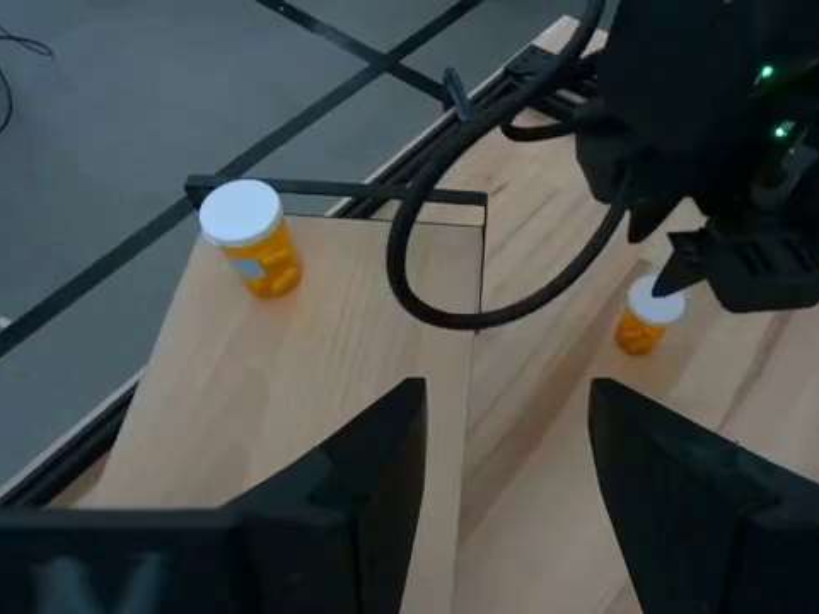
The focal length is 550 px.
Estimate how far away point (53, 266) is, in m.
1.576
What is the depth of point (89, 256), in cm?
159.8
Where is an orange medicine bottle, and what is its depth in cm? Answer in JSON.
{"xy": [243, 222], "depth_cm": 30.4}
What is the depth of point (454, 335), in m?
0.343
